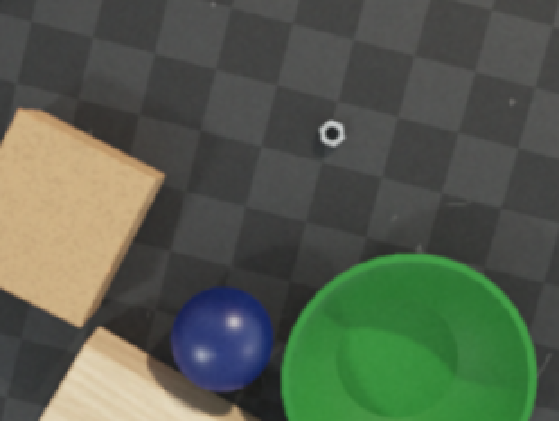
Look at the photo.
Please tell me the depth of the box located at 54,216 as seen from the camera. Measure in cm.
Around 27.9 cm
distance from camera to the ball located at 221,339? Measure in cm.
Around 27.2 cm
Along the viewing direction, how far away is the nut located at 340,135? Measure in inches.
Around 11.8 in
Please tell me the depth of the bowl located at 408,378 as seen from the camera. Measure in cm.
Around 31.5 cm
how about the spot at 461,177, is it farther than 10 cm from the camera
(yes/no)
Yes
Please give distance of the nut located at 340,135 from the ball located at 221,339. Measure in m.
Around 0.100 m
